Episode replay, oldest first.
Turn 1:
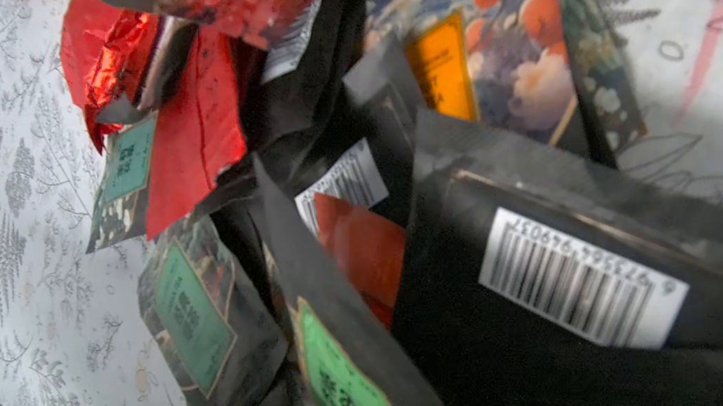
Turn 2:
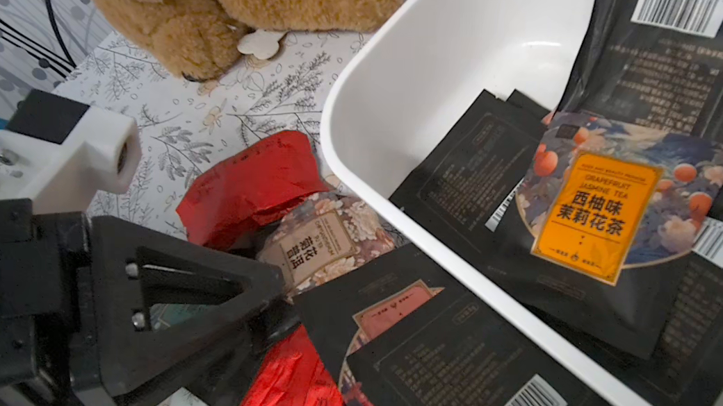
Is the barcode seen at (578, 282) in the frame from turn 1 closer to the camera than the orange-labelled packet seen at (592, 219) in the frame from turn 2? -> Yes.
